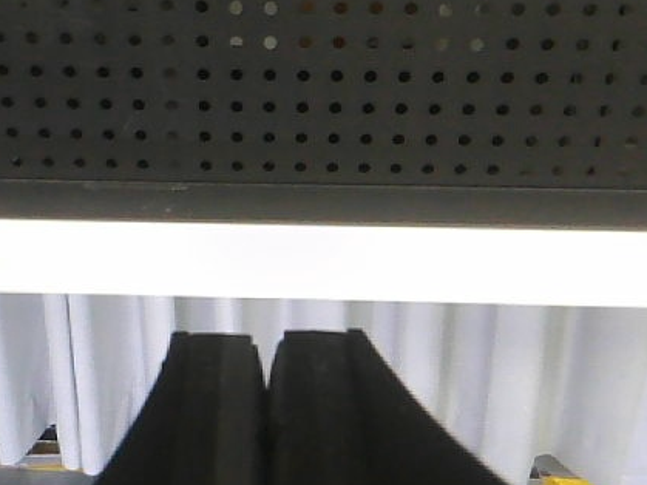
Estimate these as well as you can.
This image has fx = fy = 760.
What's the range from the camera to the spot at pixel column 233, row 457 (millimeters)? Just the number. 85
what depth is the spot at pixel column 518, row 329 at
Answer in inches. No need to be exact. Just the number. 50
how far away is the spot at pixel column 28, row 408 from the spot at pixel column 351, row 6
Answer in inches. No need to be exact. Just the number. 47
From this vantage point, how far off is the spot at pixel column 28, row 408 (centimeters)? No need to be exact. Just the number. 134
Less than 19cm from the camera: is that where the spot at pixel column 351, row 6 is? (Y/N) N
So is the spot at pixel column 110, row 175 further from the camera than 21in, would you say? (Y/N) N
